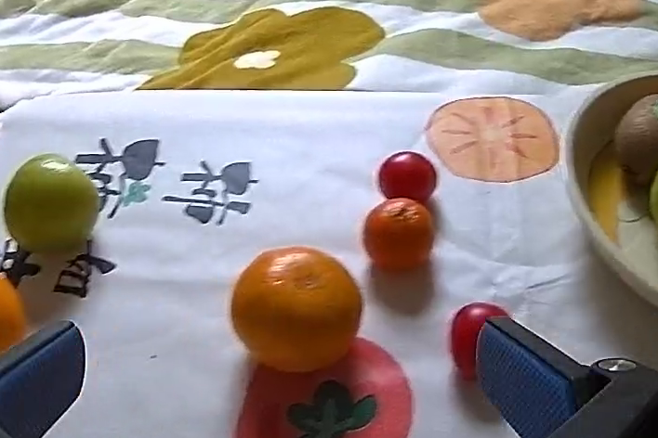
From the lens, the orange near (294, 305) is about 285 millimetres away.
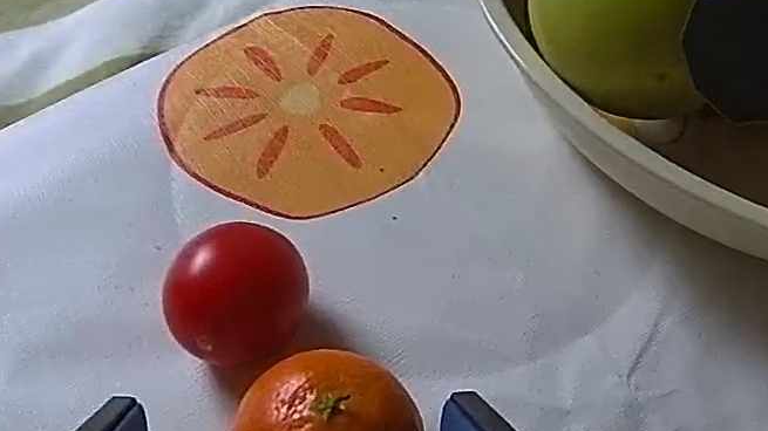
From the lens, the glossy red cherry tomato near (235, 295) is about 182 millimetres away.
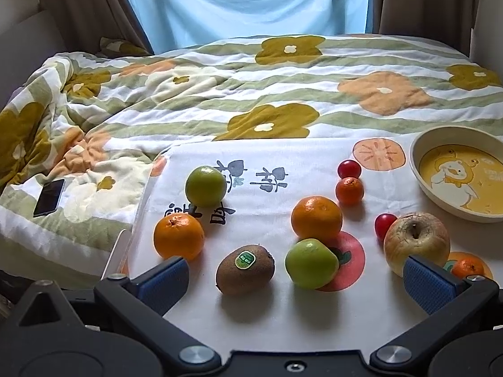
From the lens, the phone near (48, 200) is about 719 millimetres away.
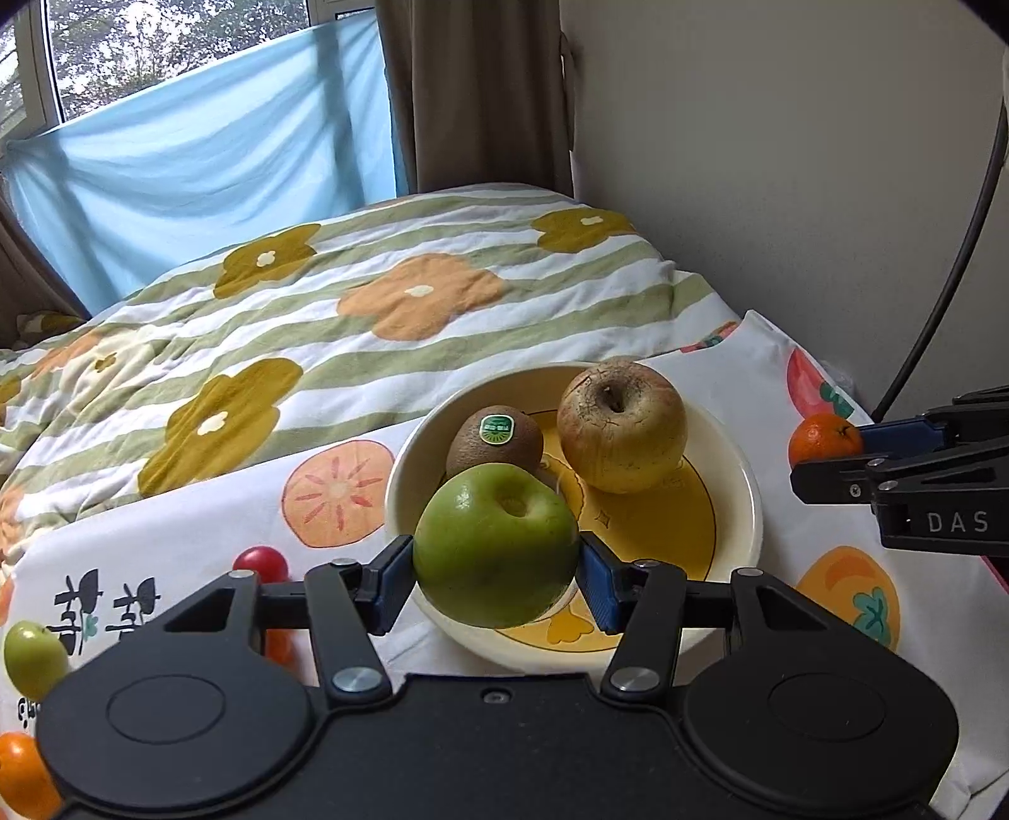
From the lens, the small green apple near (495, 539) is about 122 millimetres away.
